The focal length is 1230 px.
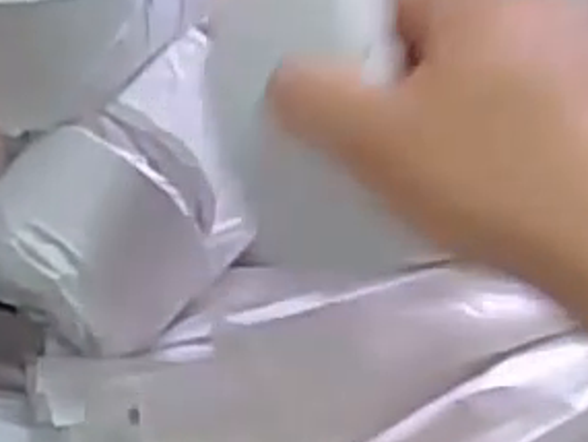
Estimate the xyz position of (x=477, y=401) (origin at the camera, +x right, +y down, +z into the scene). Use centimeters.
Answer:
(5.5, 5.5, 39.2)

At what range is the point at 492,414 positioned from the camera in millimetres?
392

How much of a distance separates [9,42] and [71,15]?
0.024 meters

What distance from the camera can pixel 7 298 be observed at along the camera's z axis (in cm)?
49.9

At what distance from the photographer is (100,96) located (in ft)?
1.463

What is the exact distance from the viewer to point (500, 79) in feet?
1.017

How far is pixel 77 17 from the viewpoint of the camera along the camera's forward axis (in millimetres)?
421

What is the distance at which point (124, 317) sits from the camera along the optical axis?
1.486 ft

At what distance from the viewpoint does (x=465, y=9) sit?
12.72 inches

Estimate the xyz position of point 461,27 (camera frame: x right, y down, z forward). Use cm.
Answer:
(4.0, -4.8, 32.0)

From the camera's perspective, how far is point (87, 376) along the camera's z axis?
1.346 feet

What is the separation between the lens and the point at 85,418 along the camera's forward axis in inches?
16.07

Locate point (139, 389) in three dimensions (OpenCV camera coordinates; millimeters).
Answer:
(-50, 54, 393)
